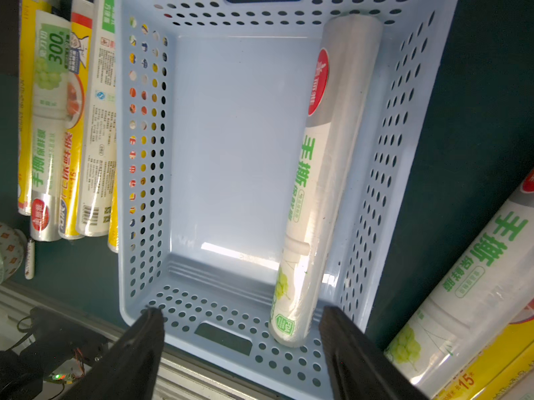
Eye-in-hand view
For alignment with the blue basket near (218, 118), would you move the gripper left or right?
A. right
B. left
B.
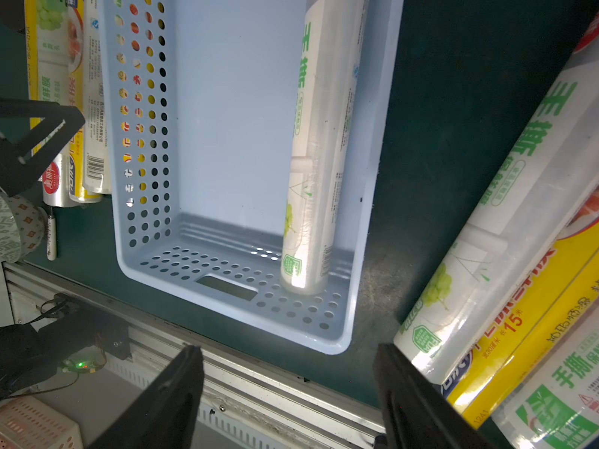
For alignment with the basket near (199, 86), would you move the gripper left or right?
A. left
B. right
A.
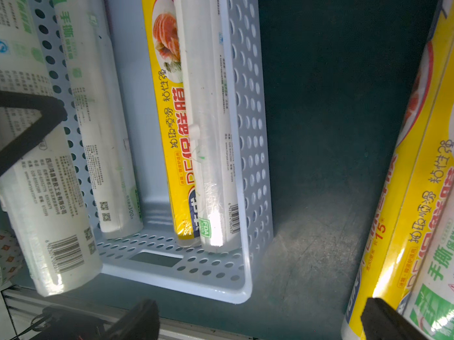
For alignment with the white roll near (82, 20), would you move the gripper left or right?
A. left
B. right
A.
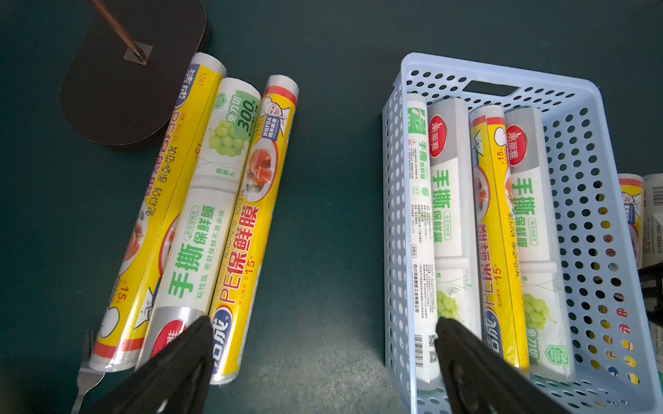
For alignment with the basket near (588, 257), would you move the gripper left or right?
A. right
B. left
A.
